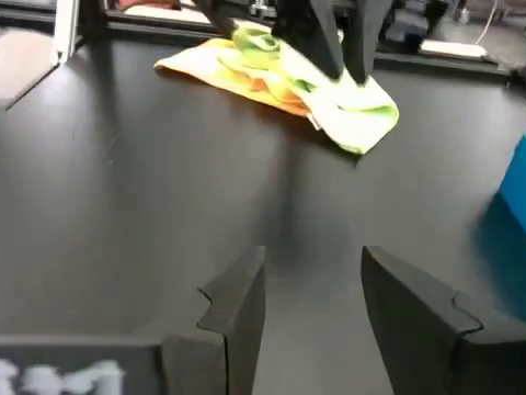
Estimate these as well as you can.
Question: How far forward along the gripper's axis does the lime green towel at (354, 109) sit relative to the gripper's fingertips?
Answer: 36.1 cm in the pointing direction.

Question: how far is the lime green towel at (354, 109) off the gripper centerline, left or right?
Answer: Best guess: 8.3 cm right.

